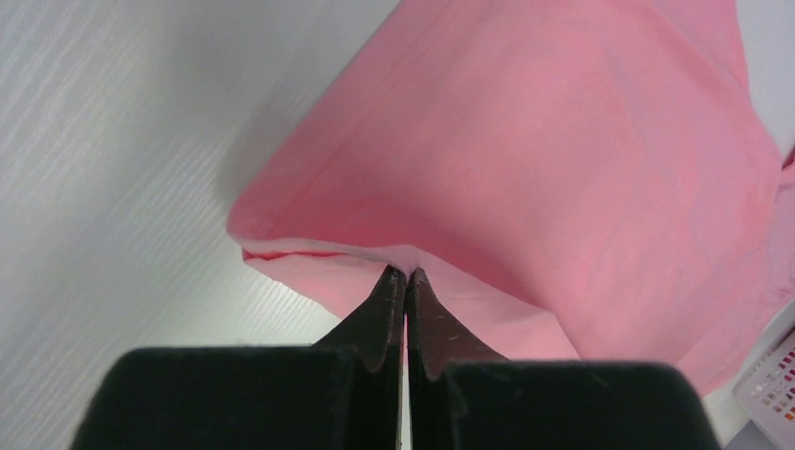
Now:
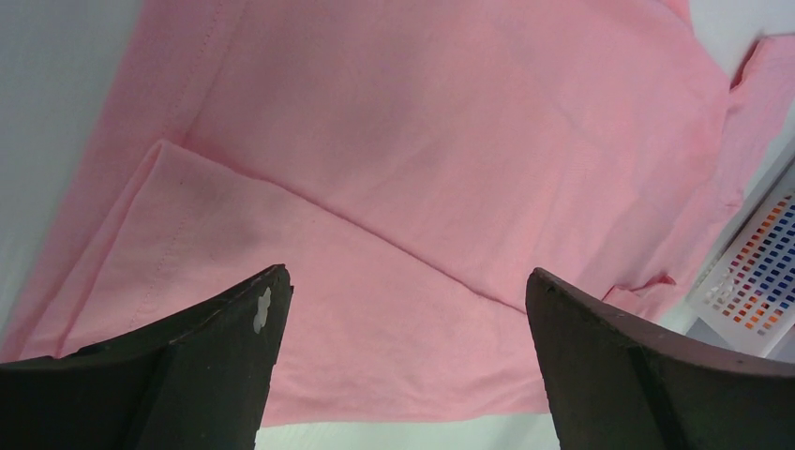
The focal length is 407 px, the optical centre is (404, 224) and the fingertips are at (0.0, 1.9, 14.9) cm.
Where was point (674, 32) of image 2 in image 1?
[735, 98]
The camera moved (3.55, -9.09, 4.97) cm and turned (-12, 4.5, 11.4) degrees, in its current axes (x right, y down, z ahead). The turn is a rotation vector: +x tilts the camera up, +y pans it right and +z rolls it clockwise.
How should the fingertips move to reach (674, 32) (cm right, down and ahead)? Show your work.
Same point in image 1: (735, 98)
Lens distortion: small
With the camera's turn undone = (735, 98) rotated by (12, -4.5, -11.4) degrees = (676, -58)
Disparity in y = -58 - 32 = -90 px
Pixels from centre = -58 - 224 = -282 px
Depth = (focal length · move down - pixels from centre · move ahead) / disparity = (407 · (-9.09) - (-282) · 4.97) / (-90) = (-3699.63 - (-1401.54)) / (-90) = -2298.09 / (-90) = 25.5 cm
Right of the camera ≈ 17.2 cm
Down from the camera ≈ -12.3 cm
Offset = (right, down, depth) - fingertips = (17.2, -12.3, 25.5) - (0.0, 1.9, 14.9) = (17.2, -14.2, 10.6) cm
Would closing now pinch that exact spot? no
